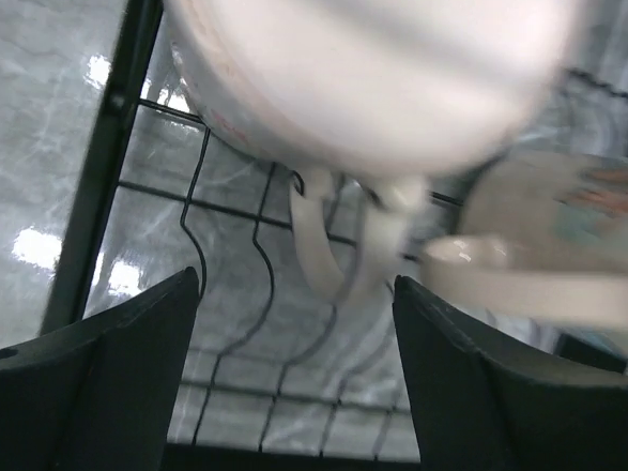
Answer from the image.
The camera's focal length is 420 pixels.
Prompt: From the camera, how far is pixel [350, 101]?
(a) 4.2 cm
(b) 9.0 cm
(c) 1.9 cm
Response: b

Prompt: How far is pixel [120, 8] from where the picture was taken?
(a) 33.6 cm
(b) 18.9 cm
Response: b

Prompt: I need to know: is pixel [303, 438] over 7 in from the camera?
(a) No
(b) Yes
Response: b

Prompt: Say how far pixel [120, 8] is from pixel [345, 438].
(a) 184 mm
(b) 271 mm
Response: b

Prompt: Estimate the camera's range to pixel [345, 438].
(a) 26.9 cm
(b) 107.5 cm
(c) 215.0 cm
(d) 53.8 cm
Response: a

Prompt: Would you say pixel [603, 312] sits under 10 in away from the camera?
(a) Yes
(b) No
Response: a

